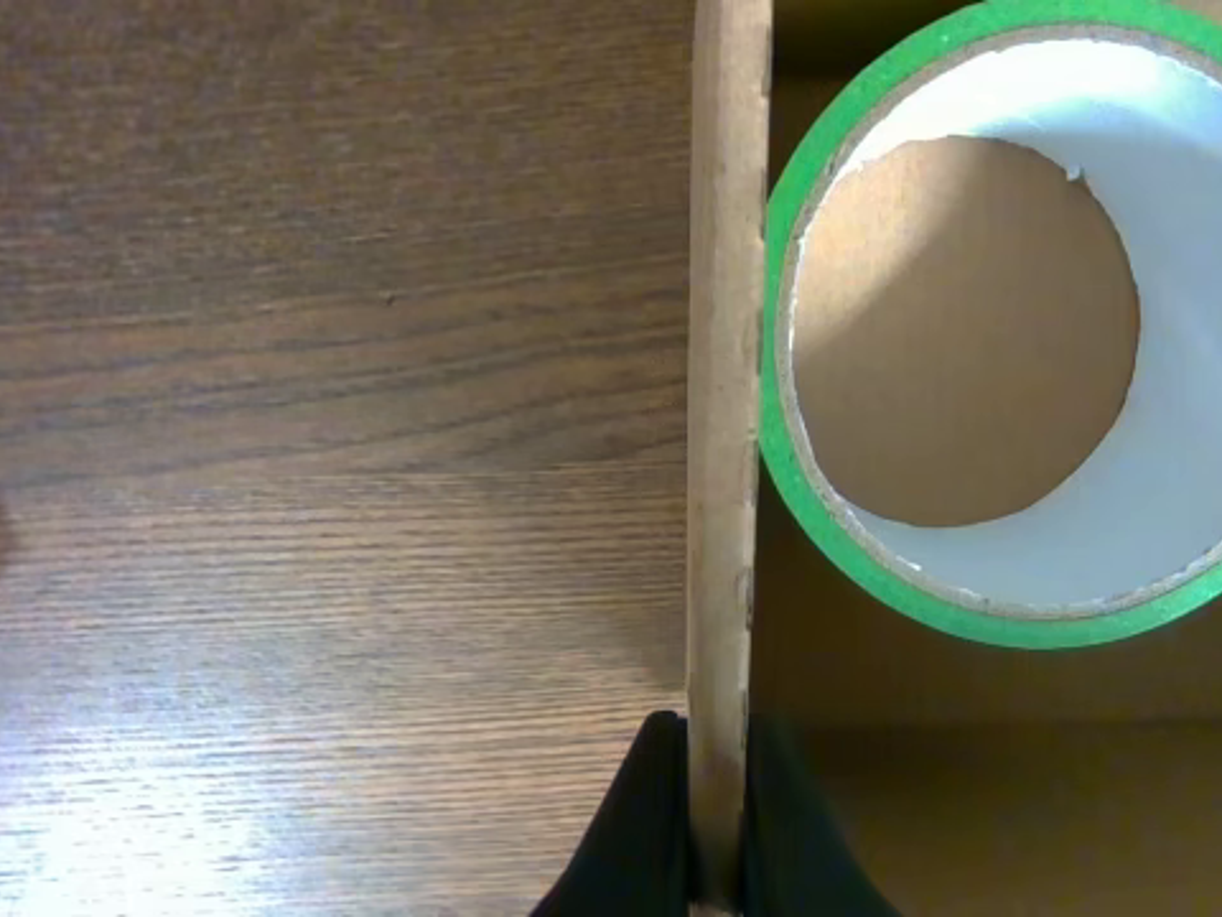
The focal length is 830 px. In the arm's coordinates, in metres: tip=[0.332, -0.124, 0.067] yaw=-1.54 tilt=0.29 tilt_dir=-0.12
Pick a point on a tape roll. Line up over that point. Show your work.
Tape roll: pixel (1111, 85)
Spot straight below the gripper: (706, 565)
Gap right in the image: about 0.057 m
Gap up in the image: about 0.082 m
Image right, in the arm's axes = (cos(yaw), sin(yaw)) = (cos(-1.54), sin(-1.54)) = (0.031, -1.000)
Image up, in the arm's axes = (-sin(yaw), cos(yaw)) = (1.000, 0.031)
Move = gap right * image right + gap up * image up = 0.057 * (0.031, -1.000) + 0.082 * (1.000, 0.031) = (0.084, -0.054) m
New position = tip + move = (0.332, -0.124) + (0.084, -0.054) = (0.416, -0.178) m
Distance to move = sqrt(0.084^2 + (-0.054)^2) = 0.100 m
Already lined up (within 0.02 m)? 0.100 >= 0.02, so no
